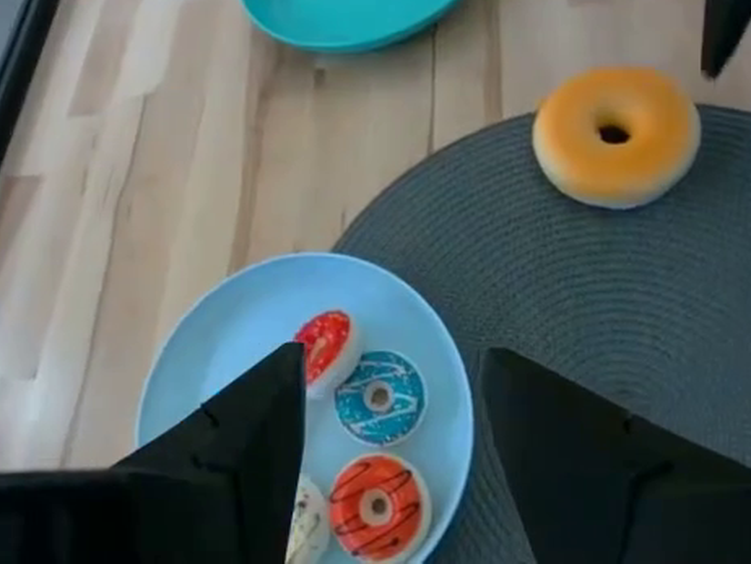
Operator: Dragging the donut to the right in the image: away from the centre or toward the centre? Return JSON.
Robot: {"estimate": "away from the centre"}
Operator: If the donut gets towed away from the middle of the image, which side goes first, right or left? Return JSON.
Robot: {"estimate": "right"}
